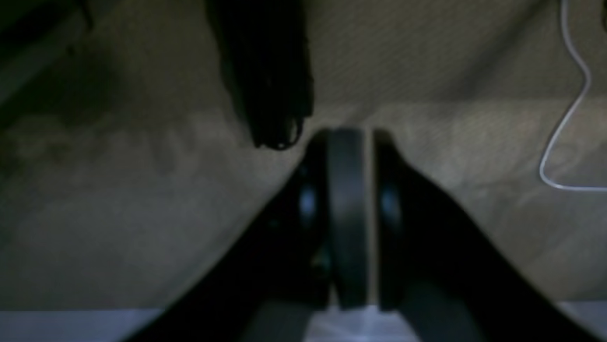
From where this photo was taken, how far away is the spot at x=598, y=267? It's roughly 937 mm from the lens.
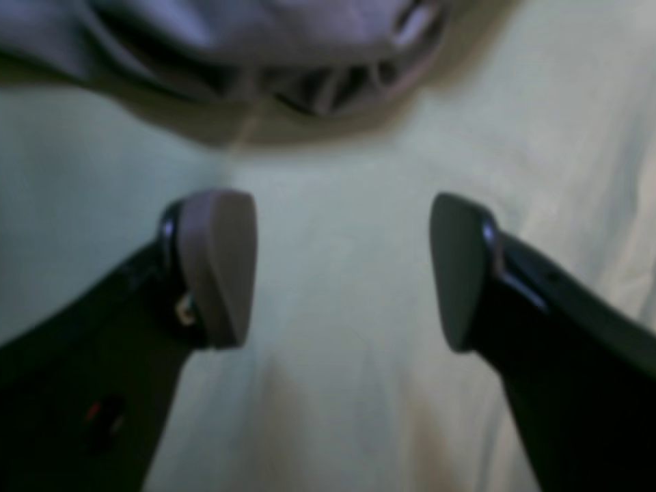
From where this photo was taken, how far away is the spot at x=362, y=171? It's roughly 204 mm from the lens.
